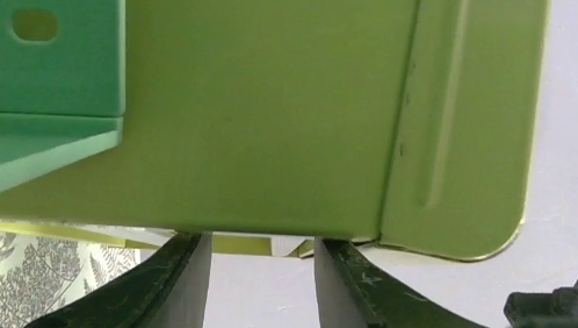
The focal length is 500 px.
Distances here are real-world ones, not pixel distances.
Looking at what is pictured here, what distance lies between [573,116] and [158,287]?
50.2cm

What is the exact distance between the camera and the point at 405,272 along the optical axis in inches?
20.42

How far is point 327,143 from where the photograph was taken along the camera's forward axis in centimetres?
11.6

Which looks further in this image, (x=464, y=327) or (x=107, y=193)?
(x=107, y=193)

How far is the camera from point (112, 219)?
11.5 centimetres

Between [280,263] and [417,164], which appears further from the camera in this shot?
[280,263]

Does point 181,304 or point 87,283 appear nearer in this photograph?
point 181,304

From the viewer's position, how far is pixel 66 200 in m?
0.114

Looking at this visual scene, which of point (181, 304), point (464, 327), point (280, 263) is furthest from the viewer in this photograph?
point (280, 263)

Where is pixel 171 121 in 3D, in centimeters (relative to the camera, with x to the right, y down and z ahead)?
(-2.8, -1.0, 11.5)

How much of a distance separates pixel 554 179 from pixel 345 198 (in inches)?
18.04

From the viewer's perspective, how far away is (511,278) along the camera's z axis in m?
0.522

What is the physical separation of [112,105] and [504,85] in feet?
0.290

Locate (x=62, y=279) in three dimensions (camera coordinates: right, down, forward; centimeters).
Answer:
(-13.5, 6.9, 29.0)

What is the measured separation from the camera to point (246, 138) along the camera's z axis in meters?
0.116

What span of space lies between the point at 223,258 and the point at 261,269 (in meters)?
0.041

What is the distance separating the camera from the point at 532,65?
11.6 centimetres

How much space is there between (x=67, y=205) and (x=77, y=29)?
0.040m

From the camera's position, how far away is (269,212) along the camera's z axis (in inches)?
4.57

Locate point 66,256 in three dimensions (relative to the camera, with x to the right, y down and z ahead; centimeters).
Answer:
(-13.4, 5.6, 29.3)

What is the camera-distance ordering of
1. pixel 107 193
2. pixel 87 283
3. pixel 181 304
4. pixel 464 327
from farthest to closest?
pixel 87 283, pixel 107 193, pixel 181 304, pixel 464 327

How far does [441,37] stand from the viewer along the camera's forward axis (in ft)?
0.381

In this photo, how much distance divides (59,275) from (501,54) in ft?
0.868
